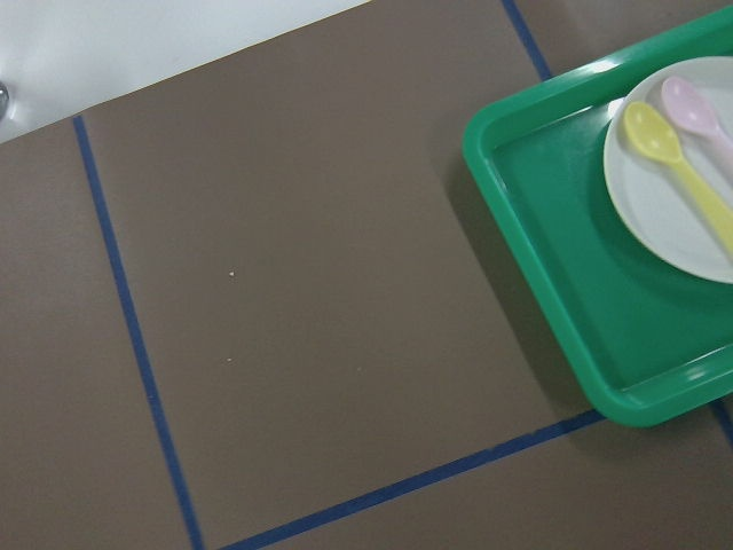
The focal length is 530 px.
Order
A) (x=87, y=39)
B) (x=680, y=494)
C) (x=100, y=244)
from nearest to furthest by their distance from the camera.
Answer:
(x=680, y=494) < (x=100, y=244) < (x=87, y=39)

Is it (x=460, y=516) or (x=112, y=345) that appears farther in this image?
(x=112, y=345)

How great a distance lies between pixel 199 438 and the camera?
1.378 feet

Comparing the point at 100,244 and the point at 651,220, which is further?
the point at 100,244

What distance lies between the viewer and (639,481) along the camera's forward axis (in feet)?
1.262

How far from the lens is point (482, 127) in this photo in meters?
0.412

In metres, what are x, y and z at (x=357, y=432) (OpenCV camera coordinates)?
(-0.007, 0.120, 0.410)

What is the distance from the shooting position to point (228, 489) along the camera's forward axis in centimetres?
41.1

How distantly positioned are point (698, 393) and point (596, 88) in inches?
9.54

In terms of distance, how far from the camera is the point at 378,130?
455mm

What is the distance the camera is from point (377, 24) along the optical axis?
474 mm

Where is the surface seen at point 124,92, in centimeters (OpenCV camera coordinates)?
(-24.2, -18.5, 53.1)

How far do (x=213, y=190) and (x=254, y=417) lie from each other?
194 millimetres

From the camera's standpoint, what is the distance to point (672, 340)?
1.309ft

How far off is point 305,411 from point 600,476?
22.5cm

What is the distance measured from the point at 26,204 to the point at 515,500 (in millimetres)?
478

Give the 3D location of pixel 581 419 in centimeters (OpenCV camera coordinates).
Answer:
(16.0, 10.6, 39.6)

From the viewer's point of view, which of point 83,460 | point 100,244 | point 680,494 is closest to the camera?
point 680,494

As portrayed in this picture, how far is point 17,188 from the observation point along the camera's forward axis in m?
0.476

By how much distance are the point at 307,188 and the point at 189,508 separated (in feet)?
0.890

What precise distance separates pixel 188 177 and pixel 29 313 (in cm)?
17.8

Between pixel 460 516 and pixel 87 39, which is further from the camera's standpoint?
pixel 87 39

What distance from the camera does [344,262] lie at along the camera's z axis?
1.429 ft
